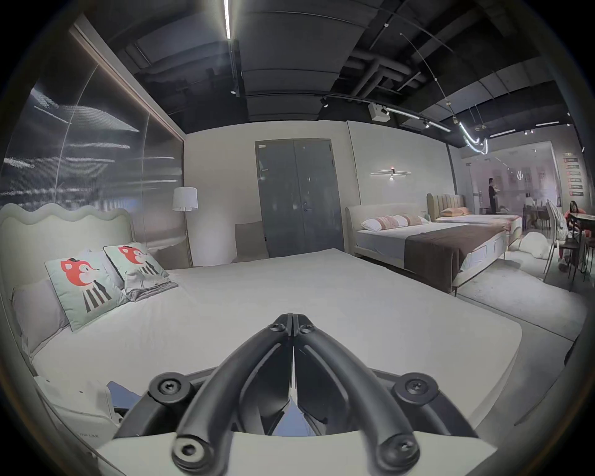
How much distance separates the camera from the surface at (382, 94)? 2980 millimeters
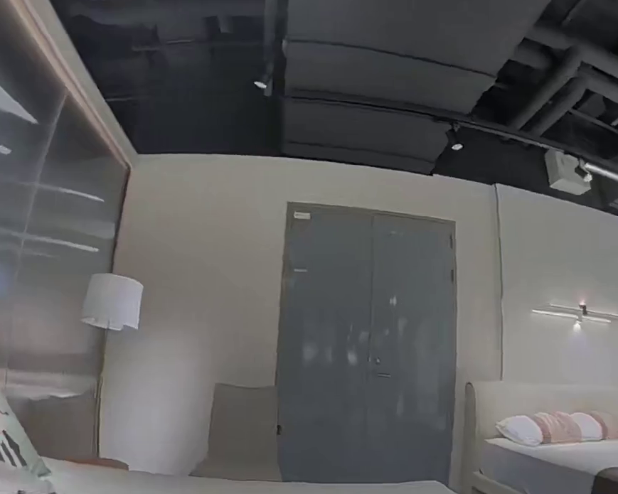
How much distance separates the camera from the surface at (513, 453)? 2155 millimeters
